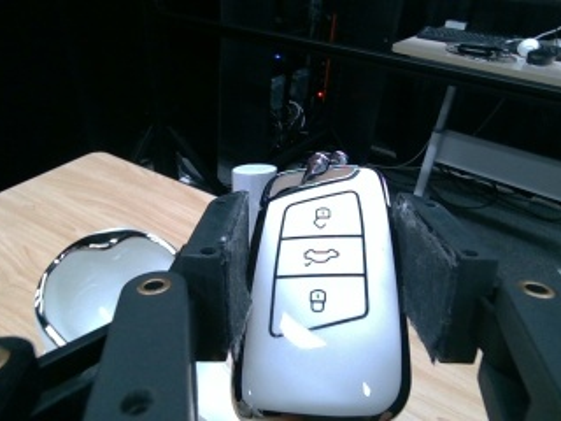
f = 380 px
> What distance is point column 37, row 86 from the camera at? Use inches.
Approximately 51.4 inches
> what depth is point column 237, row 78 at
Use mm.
Approximately 1365 millimeters
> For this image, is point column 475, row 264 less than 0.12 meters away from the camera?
Yes
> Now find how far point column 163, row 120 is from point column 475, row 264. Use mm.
Approximately 1554 millimeters
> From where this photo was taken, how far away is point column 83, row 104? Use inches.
Approximately 57.0 inches
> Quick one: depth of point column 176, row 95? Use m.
Approximately 1.489 meters
